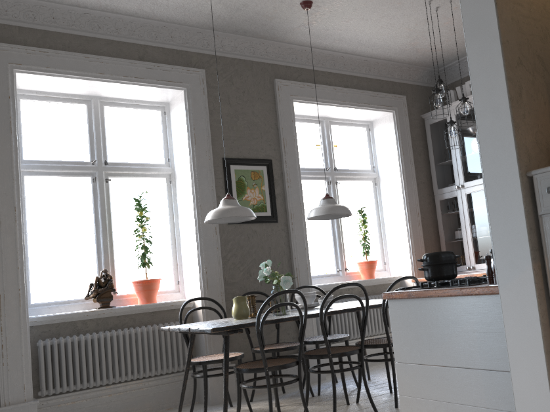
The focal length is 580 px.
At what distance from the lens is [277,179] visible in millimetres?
5662

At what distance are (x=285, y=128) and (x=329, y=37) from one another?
991 mm

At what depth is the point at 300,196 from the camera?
18.8ft

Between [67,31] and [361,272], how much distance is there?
3.69 meters

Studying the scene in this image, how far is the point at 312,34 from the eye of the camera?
562 cm

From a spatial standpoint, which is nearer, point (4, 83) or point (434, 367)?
point (434, 367)

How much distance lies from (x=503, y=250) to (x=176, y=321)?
11.4ft

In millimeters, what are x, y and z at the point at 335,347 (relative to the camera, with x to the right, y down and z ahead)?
(453, 1059, 4297)

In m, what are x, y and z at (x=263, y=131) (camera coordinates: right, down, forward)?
(-0.11, -0.72, 5.67)

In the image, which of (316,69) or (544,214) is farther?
(316,69)

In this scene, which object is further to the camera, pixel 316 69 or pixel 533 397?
pixel 316 69

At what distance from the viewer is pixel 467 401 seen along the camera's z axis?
250 cm

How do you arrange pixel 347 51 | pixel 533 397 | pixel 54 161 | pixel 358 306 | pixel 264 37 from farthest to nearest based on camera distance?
pixel 347 51 > pixel 264 37 > pixel 54 161 > pixel 358 306 > pixel 533 397

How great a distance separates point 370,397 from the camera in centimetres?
396

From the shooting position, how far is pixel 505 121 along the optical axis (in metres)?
2.26

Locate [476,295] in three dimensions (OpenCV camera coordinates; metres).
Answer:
(0.87, 0.39, 2.44)

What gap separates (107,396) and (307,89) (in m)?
3.44

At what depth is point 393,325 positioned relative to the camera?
9.58 feet

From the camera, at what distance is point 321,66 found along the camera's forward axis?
20.2ft

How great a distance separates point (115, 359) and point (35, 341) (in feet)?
1.99

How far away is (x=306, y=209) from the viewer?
1058 cm

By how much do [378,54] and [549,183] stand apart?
440 cm

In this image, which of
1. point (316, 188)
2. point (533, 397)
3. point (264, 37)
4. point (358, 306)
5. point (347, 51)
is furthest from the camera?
point (316, 188)
